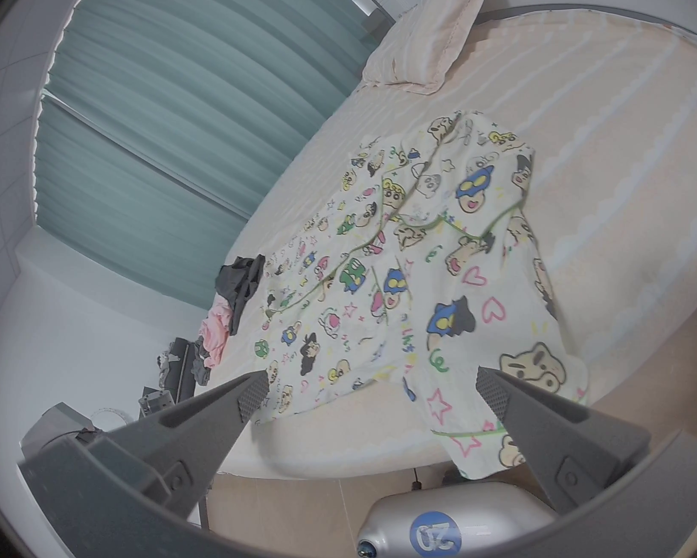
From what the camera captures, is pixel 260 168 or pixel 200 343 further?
pixel 260 168

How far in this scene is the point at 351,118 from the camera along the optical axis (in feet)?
2.272

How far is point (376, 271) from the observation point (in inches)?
11.11

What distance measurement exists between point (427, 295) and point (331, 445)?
0.725 ft

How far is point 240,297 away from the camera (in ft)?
2.340

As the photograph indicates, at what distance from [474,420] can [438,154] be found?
1.024 ft

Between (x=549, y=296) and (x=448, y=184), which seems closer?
(x=549, y=296)

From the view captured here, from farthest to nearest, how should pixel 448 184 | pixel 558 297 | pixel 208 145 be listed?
pixel 208 145 → pixel 448 184 → pixel 558 297

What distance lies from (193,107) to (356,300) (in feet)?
5.882

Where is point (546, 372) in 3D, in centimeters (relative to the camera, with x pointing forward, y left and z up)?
(10.6, -12.8, -6.4)

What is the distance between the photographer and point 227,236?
186.1 centimetres

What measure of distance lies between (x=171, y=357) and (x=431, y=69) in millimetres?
2953

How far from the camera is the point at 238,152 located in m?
1.392

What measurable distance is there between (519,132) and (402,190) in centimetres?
17.3

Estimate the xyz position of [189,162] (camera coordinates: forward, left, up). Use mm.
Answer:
(1345, 1225, 854)

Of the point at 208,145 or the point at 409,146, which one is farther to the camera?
the point at 208,145

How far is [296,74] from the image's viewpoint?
109.1cm

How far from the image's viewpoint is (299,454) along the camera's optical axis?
0.279 metres

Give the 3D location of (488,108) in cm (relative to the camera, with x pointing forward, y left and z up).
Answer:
(23.0, -20.2, 24.8)

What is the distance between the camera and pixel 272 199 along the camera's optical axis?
3.696 feet

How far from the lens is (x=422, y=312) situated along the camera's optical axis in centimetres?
20.4

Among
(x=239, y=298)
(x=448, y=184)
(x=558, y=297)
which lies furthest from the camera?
(x=239, y=298)

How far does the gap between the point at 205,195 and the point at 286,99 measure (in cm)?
97.4
